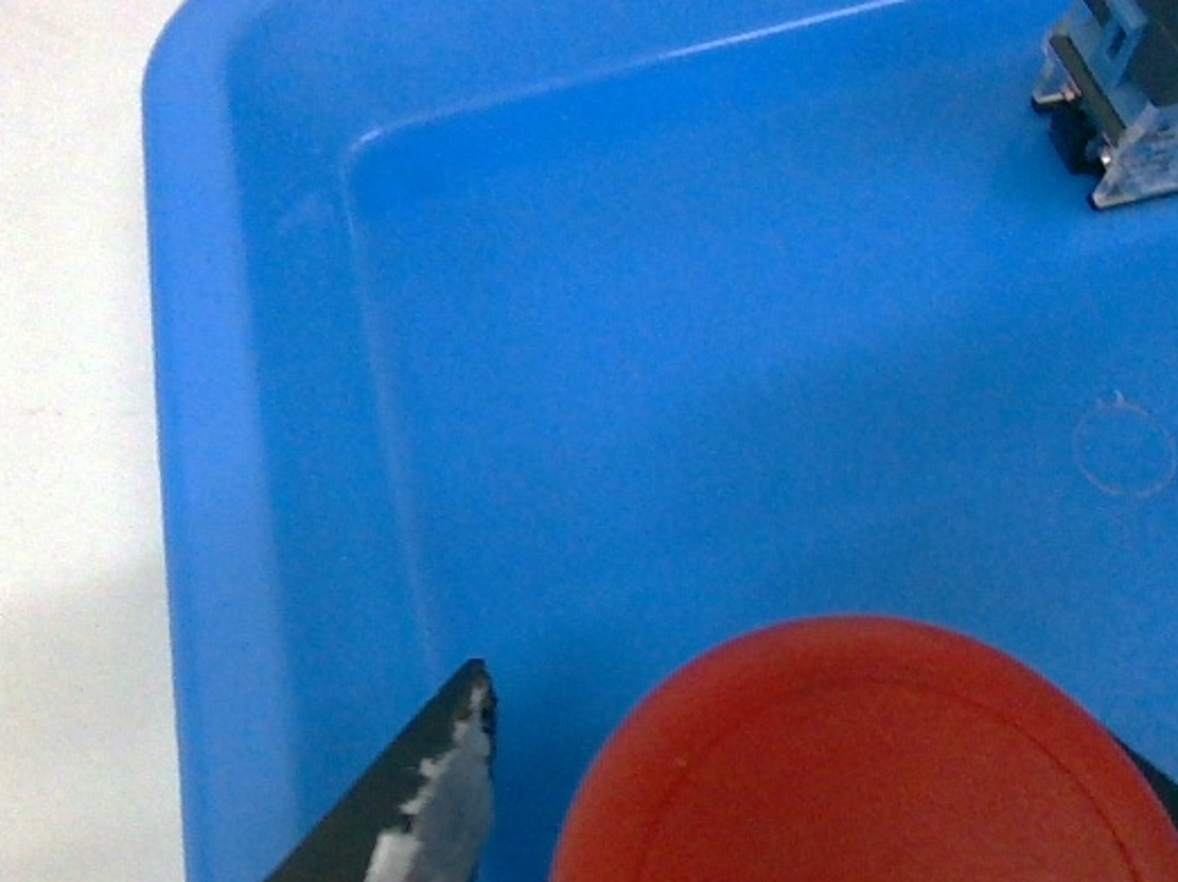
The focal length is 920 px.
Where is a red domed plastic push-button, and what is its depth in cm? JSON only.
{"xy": [854, 810], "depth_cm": 5.7}
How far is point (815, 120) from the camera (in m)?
0.17
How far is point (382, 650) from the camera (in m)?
0.12
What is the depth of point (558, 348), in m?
0.15
